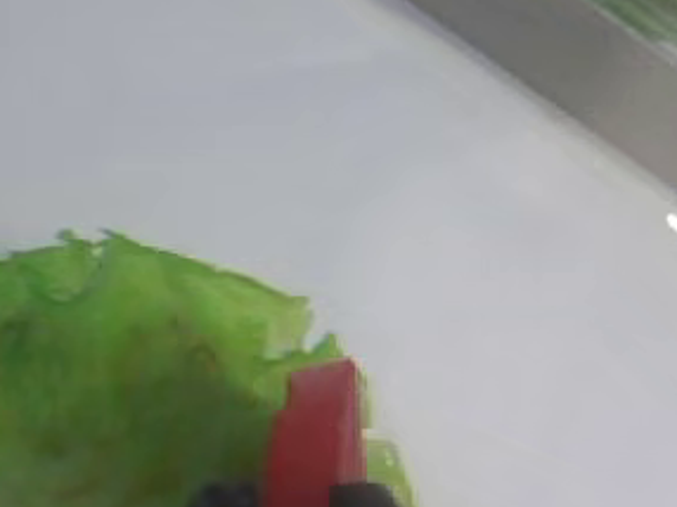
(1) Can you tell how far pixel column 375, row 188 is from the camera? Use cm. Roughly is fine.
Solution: 23 cm
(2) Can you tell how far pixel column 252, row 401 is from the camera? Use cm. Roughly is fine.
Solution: 19 cm
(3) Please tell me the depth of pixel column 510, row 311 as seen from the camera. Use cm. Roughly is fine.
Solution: 23 cm
